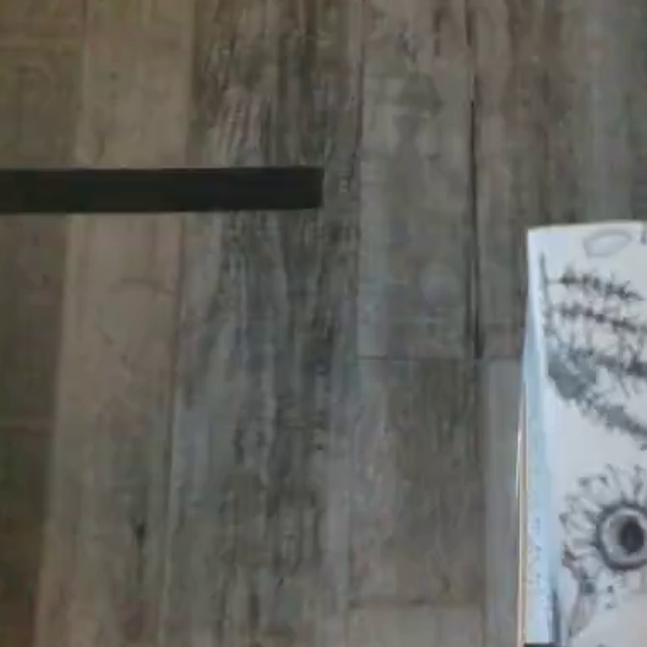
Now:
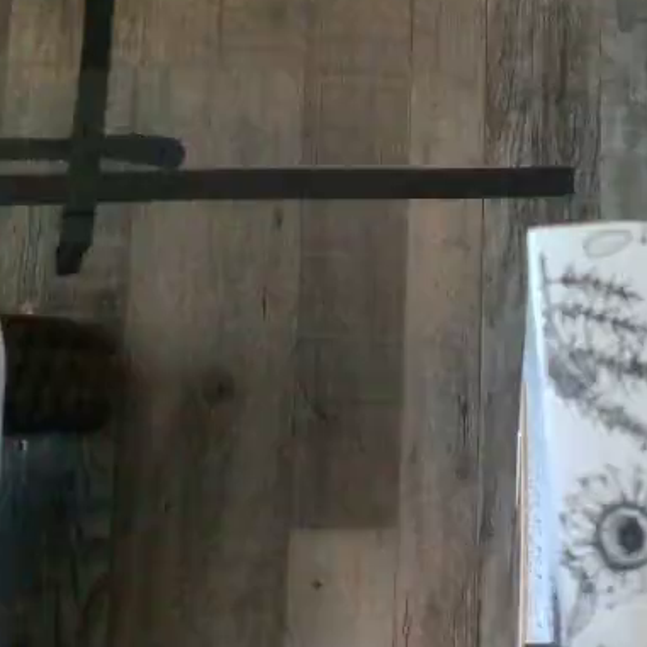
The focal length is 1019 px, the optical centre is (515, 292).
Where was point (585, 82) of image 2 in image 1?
[341, 45]
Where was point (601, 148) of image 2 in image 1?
[364, 140]
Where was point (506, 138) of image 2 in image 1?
[223, 125]
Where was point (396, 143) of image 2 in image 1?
[55, 132]
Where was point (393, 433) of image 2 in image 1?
[26, 574]
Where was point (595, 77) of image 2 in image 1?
[357, 38]
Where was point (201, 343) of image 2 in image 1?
out of view
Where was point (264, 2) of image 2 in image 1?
out of view
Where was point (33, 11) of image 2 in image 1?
out of view
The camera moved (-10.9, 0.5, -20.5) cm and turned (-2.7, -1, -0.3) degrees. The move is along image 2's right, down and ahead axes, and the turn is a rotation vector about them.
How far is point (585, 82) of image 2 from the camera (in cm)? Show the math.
Match in image 1: (341, 45)
Lens distortion: small
Corrected for the turn = (341, 45) rotated by (2.7, 1, 0.3) degrees = (359, -7)
Shift in x = 359 − 585 = -226 px
Pixels from centre = 359 − 515 = -156 px
Depth = (focal length × move right − pixels from centre × move ahead) ÷ shift = (1019 × (-10.9) − (-156) × (-20.5)) ÷ (-226) = (-11107.1 − 3198) ÷ (-226) = -14305.1 ÷ (-226) = 63.3 cm
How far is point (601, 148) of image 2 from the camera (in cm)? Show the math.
Match in image 1: (364, 140)
Lens distortion: small
Corrected for the turn = (364, 140) rotated by (2.7, 1, 0.3) degrees = (382, 90)
Shift in x = 382 − 601 = -219 px
Pixels from centre = 382 − 515 = -133 px
Depth = (focal length × move right − pixels from centre × move ahead) ÷ shift = (1019 × (-10.9) − (-133) × (-20.5)) ÷ (-219) = (-11107.1 − 2726.5) ÷ (-219) = -13833.6 ÷ (-219) = 63.2 cm
